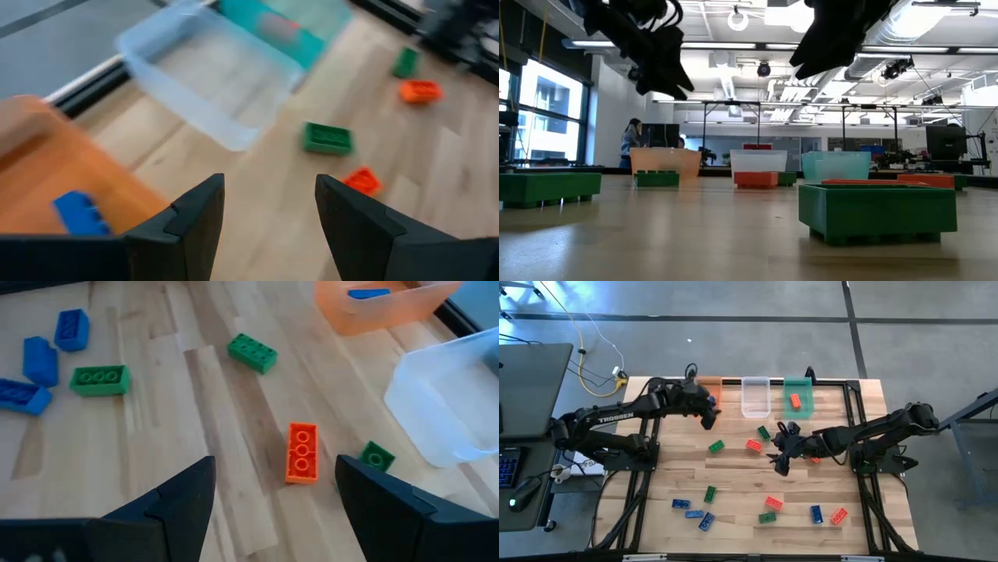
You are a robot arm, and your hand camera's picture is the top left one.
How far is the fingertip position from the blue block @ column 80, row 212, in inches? 7.5 in
